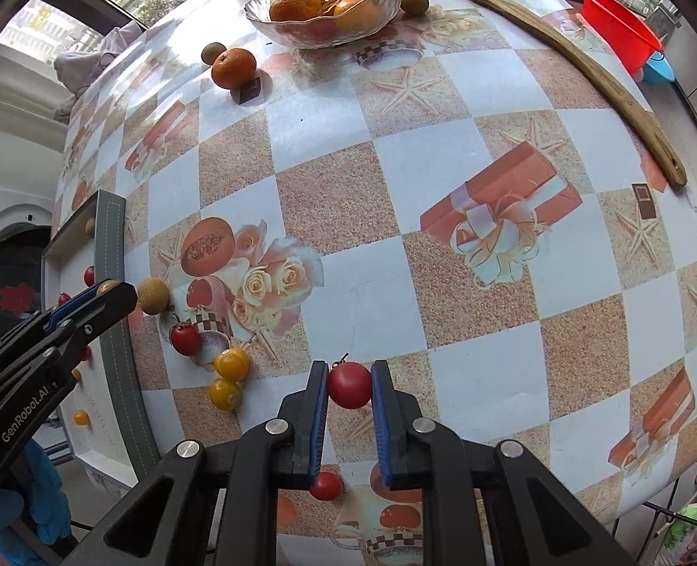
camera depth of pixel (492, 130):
0.146 m
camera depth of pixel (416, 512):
0.137 m
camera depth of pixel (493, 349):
0.140 m
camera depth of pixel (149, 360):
0.201 m
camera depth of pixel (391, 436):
0.070 m
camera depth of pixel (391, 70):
0.164 m
